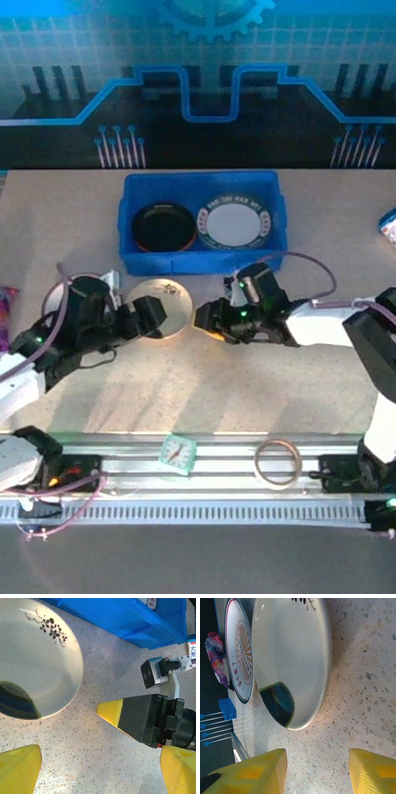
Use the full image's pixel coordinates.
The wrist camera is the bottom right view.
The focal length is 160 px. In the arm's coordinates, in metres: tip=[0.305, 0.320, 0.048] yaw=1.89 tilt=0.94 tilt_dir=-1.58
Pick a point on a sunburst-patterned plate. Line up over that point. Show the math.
Sunburst-patterned plate: at (239, 651)
Where the gripper would land: (359, 738)
Error right in the image: about -0.281 m
Error up in the image: about 0.083 m
Image right, in the arm's axes = (cos(yaw), sin(yaw)) = (cos(1.89), sin(1.89)) = (-0.314, 0.949)
Image up, in the arm's axes = (-sin(yaw), cos(yaw)) = (-0.949, -0.314)
Move = error right * image right + error up * image up = -0.281 * (-0.314, 0.949) + 0.083 * (-0.949, -0.314) = (0.009, -0.293) m
Target = tip + move = (0.305, 0.320) + (0.009, -0.293) = (0.314, 0.027) m
Length of the move = sqrt(0.009^2 + (-0.293)^2) = 0.293 m
Lined up already (within 0.02 m)? 0.293 >= 0.02, so no
